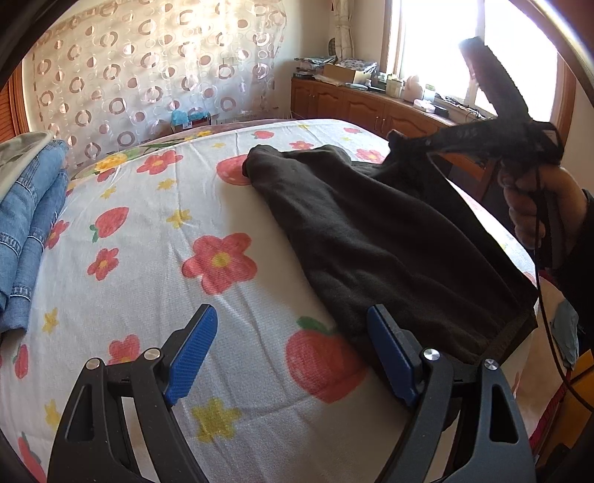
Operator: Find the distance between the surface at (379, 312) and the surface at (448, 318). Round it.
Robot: 6 cm
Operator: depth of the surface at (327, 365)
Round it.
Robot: 11 cm
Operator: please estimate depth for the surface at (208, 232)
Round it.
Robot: 17 cm
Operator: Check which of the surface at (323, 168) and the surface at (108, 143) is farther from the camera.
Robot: The surface at (108, 143)
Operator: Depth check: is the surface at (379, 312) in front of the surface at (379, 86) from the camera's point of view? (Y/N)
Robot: Y
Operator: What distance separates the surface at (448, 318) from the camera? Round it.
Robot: 11 cm
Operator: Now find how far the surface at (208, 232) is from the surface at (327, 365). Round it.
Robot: 12 cm
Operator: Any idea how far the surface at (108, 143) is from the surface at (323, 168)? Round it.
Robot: 194 cm
